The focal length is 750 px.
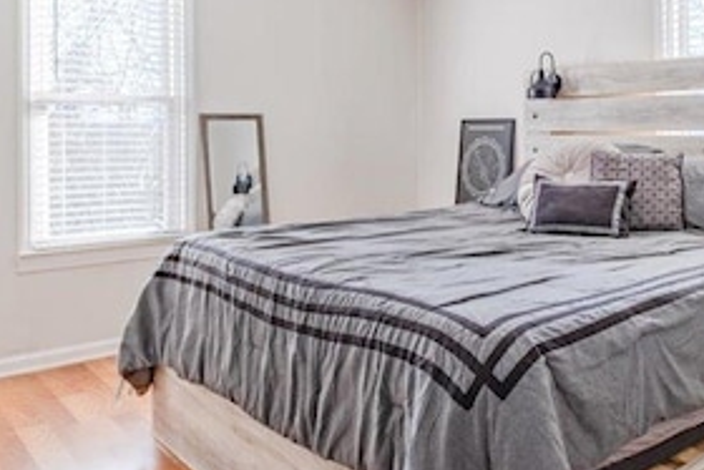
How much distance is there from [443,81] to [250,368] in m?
3.31

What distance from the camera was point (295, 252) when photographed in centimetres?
261

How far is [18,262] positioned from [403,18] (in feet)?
9.12

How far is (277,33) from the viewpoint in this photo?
4.73 m

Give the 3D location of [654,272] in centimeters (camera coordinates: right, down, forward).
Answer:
(89, 12, 211)

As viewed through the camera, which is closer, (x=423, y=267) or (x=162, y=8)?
(x=423, y=267)

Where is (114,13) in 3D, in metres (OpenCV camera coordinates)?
(-1.22, -1.19, 4.25)

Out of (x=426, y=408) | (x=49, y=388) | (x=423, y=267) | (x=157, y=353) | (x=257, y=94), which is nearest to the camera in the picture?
(x=426, y=408)

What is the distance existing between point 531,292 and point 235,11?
10.7 feet

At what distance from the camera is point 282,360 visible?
2.20m

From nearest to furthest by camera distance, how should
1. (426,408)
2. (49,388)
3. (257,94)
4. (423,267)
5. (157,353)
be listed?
(426,408) < (423,267) < (157,353) < (49,388) < (257,94)

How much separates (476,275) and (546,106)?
7.48ft

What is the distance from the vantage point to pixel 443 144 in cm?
525

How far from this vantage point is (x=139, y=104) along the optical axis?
4377mm

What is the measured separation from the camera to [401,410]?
1.74 m

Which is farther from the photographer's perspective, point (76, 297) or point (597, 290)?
point (76, 297)

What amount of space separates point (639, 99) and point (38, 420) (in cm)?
303

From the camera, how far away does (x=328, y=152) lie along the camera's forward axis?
5.02m

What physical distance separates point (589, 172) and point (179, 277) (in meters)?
1.73

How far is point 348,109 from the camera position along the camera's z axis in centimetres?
508

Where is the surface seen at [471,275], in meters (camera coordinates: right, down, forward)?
(0.35, 0.11, 2.15)

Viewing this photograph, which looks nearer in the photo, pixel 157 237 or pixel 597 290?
pixel 597 290

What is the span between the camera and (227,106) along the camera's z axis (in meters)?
4.61
